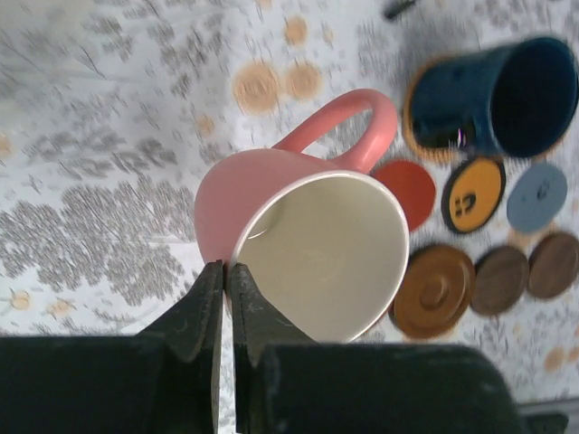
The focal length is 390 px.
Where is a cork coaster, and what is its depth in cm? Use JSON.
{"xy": [503, 266], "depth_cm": 44.3}
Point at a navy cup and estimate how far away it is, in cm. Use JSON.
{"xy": [463, 92], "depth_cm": 29.2}
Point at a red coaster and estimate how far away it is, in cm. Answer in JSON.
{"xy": [404, 176], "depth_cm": 37.4}
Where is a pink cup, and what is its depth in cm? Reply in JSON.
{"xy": [298, 217], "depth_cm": 21.3}
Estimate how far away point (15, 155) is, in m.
0.27
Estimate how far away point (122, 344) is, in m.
0.03
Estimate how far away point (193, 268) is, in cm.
33.1
